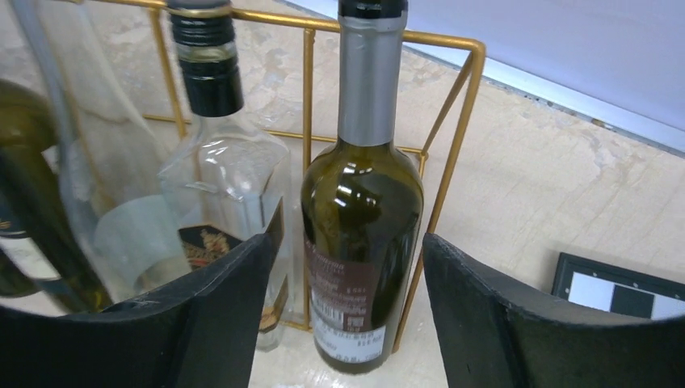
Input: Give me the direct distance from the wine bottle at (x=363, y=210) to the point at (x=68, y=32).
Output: approx 17.4 cm
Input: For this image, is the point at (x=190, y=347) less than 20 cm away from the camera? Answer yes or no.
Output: yes
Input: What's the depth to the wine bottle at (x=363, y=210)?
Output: 18.5 cm from the camera.
